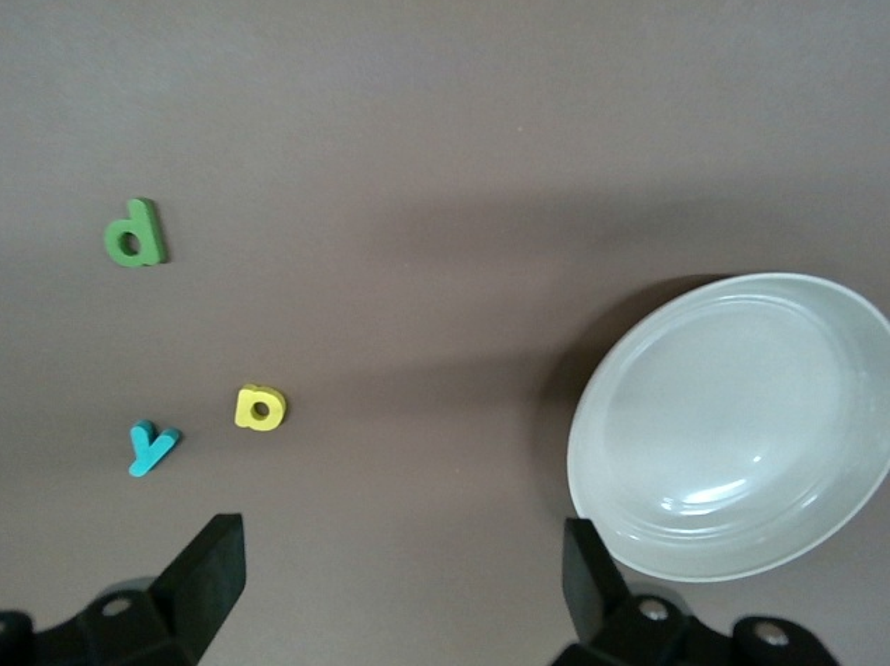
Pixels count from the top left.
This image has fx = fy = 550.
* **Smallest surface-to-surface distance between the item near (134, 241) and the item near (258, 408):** 0.076 metres
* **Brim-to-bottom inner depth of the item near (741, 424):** 0.019 metres
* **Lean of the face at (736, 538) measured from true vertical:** 67 deg
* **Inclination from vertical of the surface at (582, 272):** 90 deg
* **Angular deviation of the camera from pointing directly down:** 20 deg
